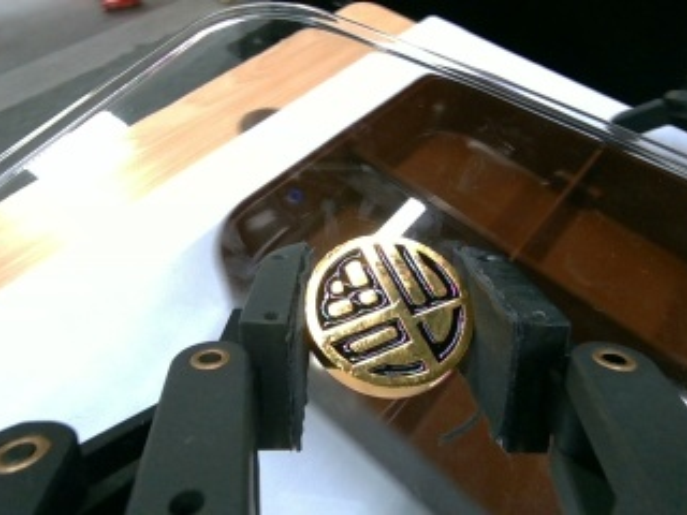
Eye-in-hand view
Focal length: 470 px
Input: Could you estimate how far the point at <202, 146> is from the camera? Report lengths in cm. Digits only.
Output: 37.6
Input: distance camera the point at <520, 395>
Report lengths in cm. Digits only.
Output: 7.6
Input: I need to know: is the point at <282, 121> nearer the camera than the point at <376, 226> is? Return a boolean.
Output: False
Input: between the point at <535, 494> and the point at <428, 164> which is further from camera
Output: point at <428, 164>
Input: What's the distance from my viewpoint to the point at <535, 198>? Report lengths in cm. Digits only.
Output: 35.0
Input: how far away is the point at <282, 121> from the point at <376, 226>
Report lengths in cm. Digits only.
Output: 13.9
